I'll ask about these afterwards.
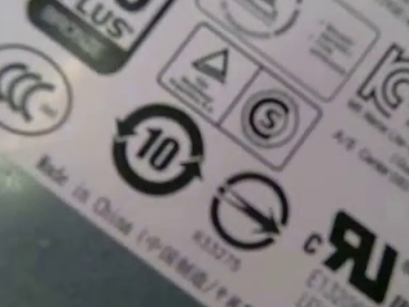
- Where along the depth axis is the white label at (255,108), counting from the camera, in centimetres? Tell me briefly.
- 3.9 centimeters or so.
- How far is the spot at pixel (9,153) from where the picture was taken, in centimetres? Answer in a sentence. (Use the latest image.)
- The camera is 4.0 centimeters from the spot at pixel (9,153).
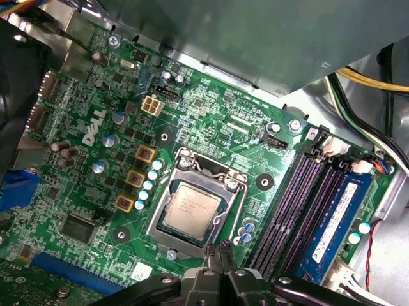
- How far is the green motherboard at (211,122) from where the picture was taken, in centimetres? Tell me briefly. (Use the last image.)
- Close to 17.2 centimeters.
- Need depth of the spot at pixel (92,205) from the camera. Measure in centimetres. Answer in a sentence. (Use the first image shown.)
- Its depth is about 3.9 centimeters.
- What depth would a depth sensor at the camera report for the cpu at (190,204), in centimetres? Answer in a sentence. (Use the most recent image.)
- It's roughly 17.0 centimeters from the lens.
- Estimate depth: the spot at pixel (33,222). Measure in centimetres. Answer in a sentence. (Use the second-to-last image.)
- That's 3.9 centimeters.
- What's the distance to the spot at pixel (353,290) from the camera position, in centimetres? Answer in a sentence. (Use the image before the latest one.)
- The depth is 3.7 centimeters.
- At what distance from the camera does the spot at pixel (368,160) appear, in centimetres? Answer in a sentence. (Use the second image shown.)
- Its depth is about 16.8 centimeters.
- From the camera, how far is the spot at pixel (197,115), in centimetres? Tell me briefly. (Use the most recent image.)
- Looks like 17.1 centimeters.
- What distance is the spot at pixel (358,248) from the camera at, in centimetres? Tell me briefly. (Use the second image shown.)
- Looks like 18.2 centimeters.
